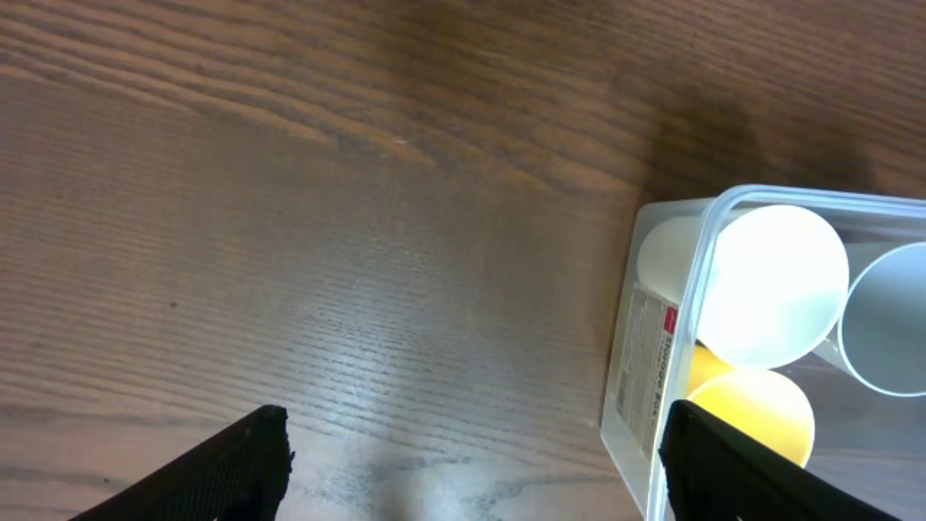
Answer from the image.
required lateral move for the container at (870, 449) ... right
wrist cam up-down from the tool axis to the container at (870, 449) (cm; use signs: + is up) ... -19.9
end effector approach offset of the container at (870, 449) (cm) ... 17.3
